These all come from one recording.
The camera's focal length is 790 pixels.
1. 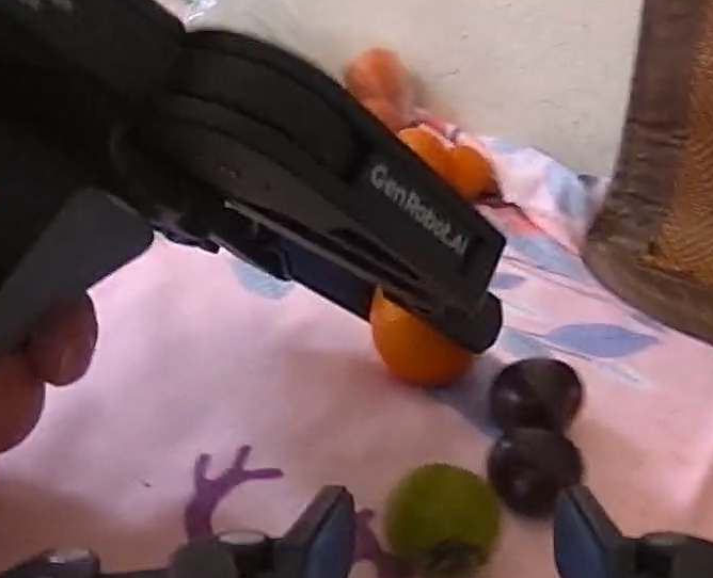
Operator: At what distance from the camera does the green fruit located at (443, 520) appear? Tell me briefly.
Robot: Depth: 6.7 inches.
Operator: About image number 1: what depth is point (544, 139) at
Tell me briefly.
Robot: Close to 18.5 inches.
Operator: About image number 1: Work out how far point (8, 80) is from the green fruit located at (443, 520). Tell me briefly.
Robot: About 4.9 inches, straight-line.
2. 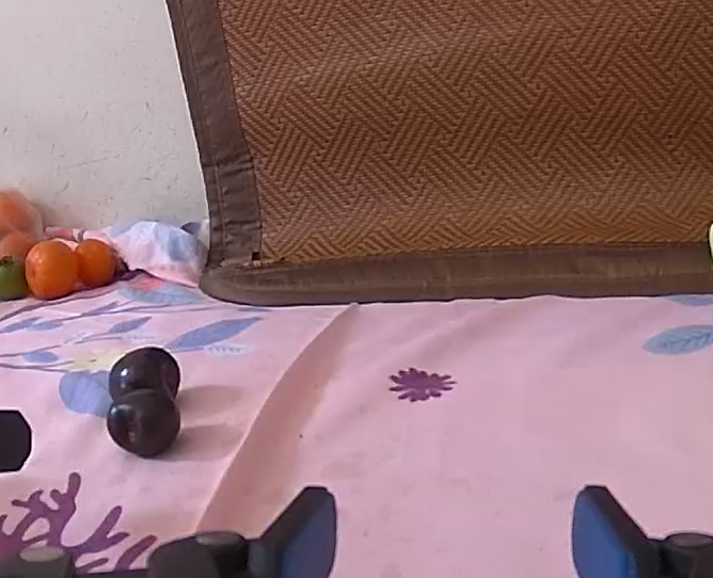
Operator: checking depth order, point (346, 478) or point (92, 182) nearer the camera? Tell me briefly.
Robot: I'd say point (346, 478).
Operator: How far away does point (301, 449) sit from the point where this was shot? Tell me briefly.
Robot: It's about 10.6 inches away.
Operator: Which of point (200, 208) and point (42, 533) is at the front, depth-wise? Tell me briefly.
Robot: Point (42, 533).
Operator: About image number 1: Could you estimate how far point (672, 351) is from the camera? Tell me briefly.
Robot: Approximately 12.2 inches.
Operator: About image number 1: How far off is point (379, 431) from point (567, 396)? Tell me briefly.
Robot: My estimate is 2.2 inches.
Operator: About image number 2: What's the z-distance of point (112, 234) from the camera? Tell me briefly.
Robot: About 21.2 inches.
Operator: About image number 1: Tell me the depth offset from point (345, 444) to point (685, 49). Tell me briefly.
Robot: Point (685, 49) is 6.4 inches farther back.
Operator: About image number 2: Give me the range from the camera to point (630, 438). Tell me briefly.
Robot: It's roughly 9.9 inches from the lens.
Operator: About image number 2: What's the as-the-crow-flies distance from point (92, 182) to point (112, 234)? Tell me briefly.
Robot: Looks like 1.9 inches.
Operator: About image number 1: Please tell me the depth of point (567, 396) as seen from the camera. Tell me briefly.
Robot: It's roughly 9.0 inches from the lens.
